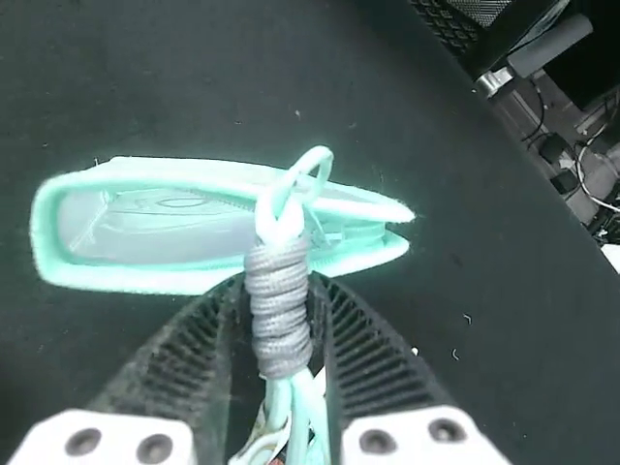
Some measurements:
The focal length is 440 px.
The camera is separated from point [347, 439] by 77 mm.
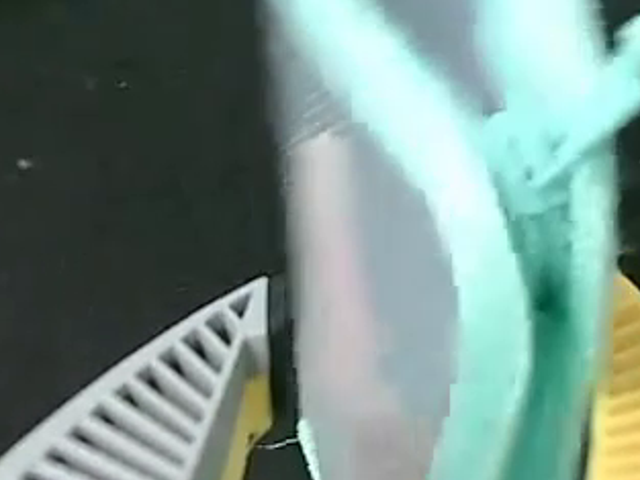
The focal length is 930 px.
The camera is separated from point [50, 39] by 409 mm.
